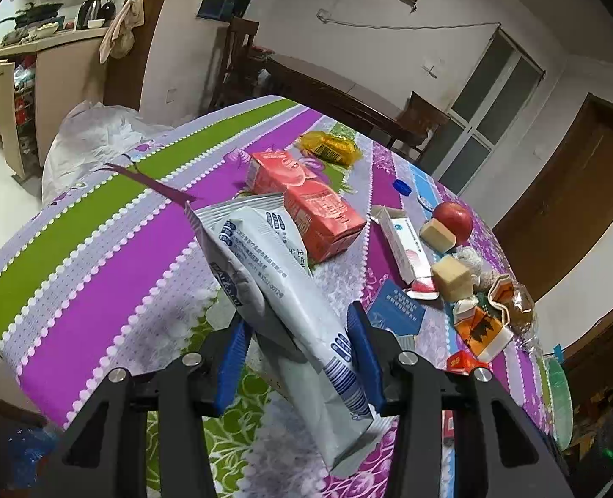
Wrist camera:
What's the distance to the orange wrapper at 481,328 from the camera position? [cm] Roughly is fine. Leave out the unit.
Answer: 26
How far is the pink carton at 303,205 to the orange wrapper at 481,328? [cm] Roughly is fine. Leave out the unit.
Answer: 26
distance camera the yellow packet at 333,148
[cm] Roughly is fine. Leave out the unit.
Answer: 42
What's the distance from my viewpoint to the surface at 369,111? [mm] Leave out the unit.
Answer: 1179
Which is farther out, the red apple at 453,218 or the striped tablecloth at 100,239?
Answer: red apple
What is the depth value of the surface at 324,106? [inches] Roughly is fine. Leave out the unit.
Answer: 49
